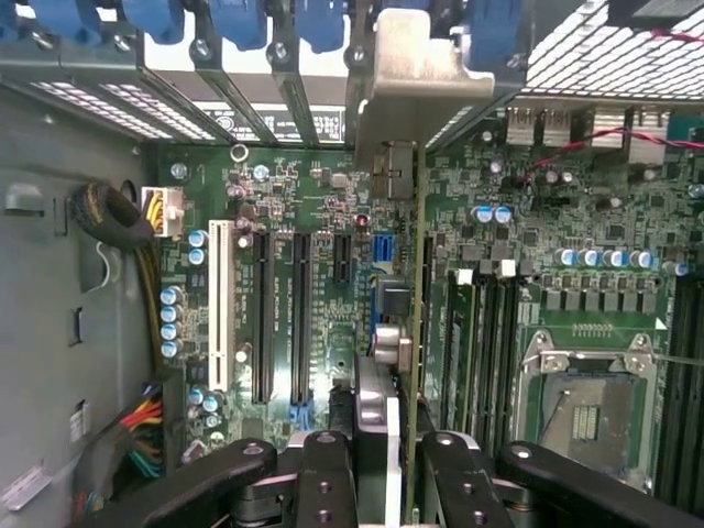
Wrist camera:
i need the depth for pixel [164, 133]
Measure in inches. roughly 7.6 inches
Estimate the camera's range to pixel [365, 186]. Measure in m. roughly 0.223 metres
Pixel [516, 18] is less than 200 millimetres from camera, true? yep
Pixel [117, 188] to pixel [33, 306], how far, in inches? roughly 2.7 inches
